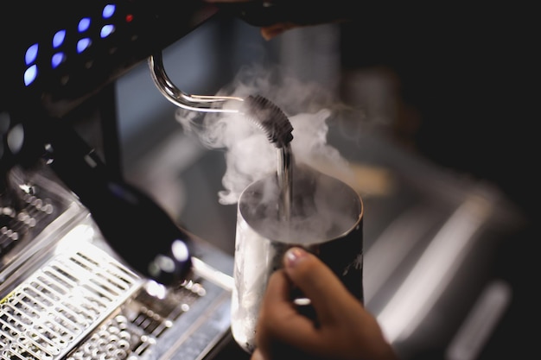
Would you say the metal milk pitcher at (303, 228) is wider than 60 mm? Yes.
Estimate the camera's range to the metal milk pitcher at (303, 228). Depth: 62 cm.
